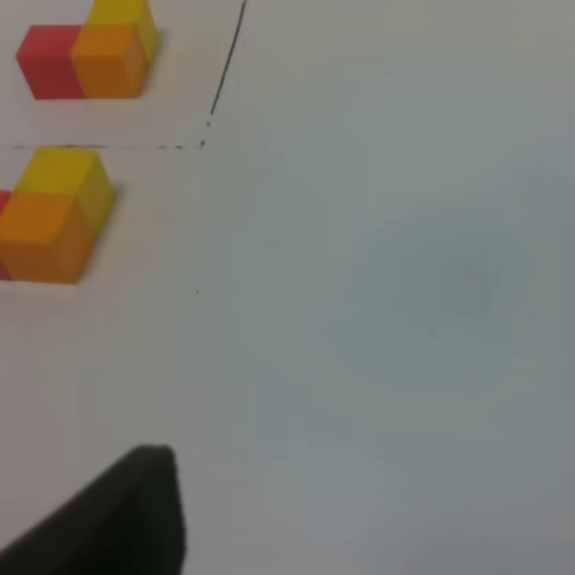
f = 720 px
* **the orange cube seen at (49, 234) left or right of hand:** Left
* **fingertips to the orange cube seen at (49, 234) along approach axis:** 31.2 centimetres
